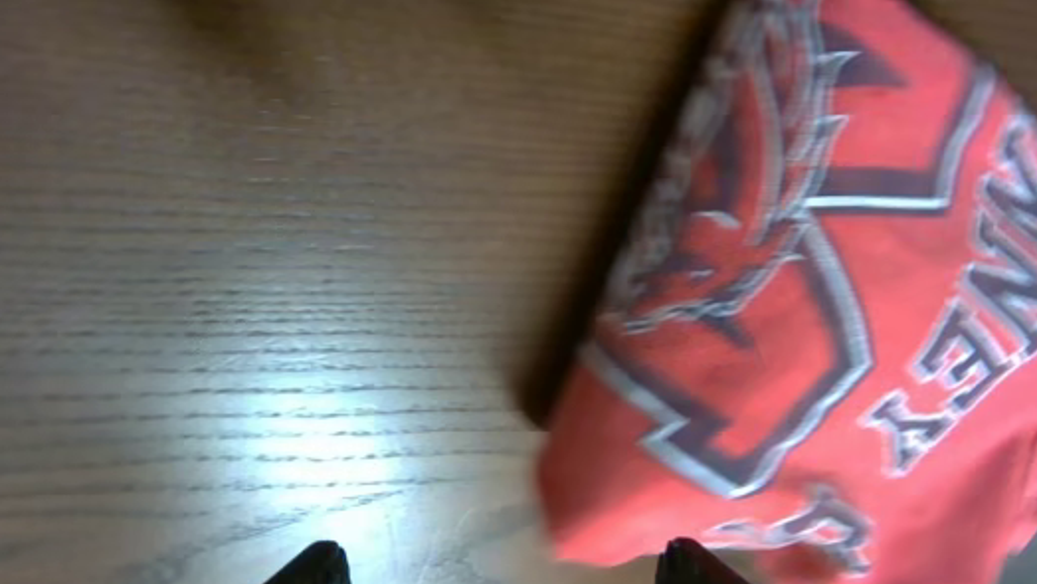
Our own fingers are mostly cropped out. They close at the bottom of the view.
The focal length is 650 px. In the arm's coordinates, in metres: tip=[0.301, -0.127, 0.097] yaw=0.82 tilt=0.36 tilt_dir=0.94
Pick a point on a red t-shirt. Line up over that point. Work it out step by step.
Red t-shirt: at (853, 371)
Where the gripper would land: (371, 318)
Error right in the picture: about 0.146 m
Error up in the picture: about -0.021 m
Picture right, in the arm's axes = (cos(yaw), sin(yaw)) = (cos(0.82), sin(0.82)) = (0.682, 0.731)
Picture up, in the arm's axes = (-sin(yaw), cos(yaw)) = (-0.731, 0.682)
Move = error right * picture right + error up * picture up = 0.146 * (0.682, 0.731) + (-0.021) * (-0.731, 0.682) = (0.115, 0.092) m
Goal = tip + move = (0.301, -0.127) + (0.115, 0.092) = (0.416, -0.035) m
Length of the move = sqrt(0.115^2 + 0.092^2) = 0.147 m
Already lined up (within 0.02 m)? 0.147 >= 0.02, so no
